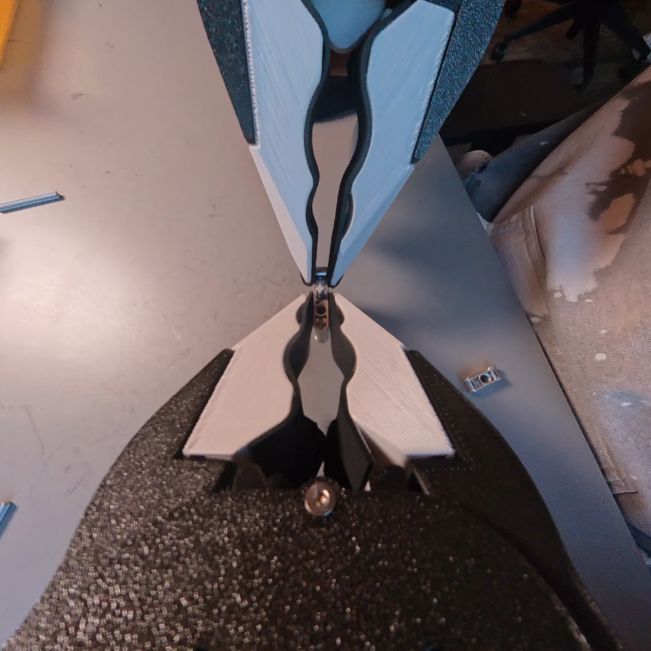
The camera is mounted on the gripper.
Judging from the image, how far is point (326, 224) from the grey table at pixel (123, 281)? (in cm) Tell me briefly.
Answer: Around 14.1 cm.
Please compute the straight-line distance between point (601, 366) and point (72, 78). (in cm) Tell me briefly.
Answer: roughly 42.4 cm
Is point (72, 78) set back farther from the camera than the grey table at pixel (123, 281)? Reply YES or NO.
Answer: YES
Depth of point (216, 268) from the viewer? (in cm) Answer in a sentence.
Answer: It's about 18.5 cm away.
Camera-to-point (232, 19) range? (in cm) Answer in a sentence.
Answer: The depth is 8.2 cm.
